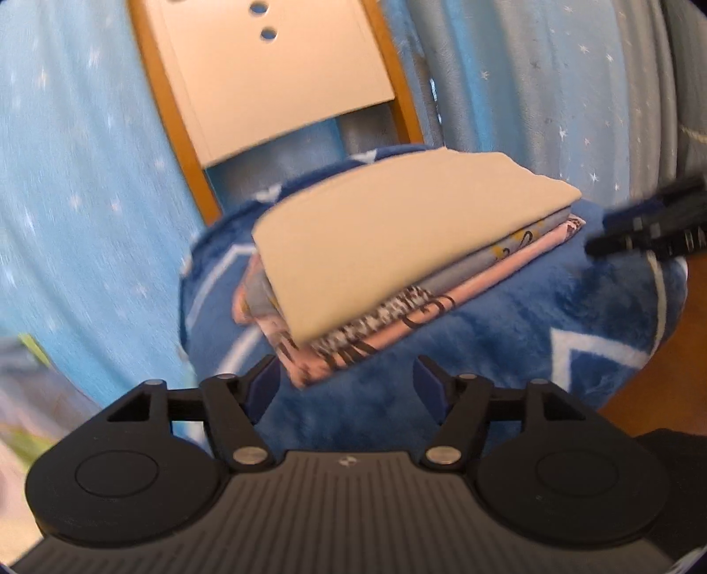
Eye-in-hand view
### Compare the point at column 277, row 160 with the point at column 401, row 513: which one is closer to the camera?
the point at column 401, row 513

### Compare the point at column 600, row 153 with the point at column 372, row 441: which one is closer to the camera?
the point at column 372, row 441

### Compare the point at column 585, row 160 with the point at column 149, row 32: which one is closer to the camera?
the point at column 149, row 32

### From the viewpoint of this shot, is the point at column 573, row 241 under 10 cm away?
nope

